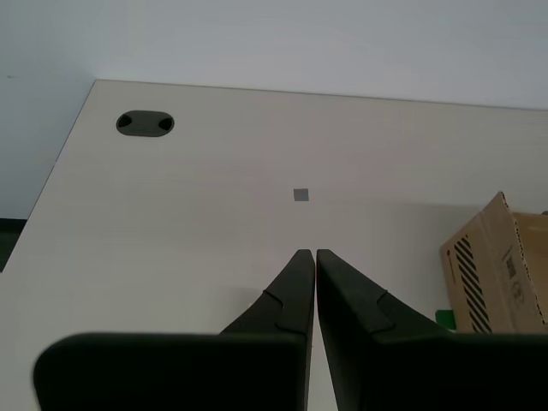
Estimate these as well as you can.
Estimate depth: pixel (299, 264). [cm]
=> Approximately 9.4 centimeters.
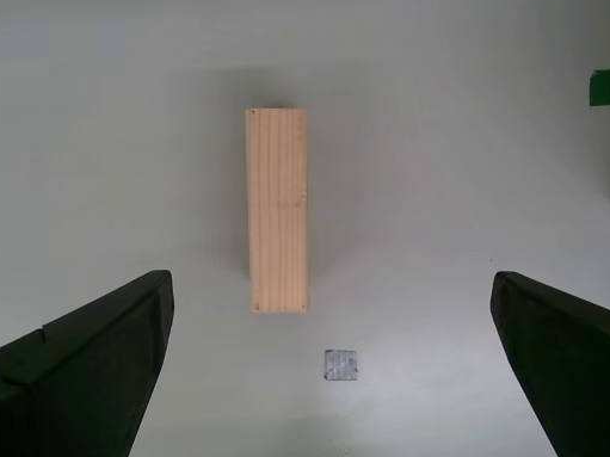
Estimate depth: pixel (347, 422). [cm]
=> Approximately 36.9 centimeters.
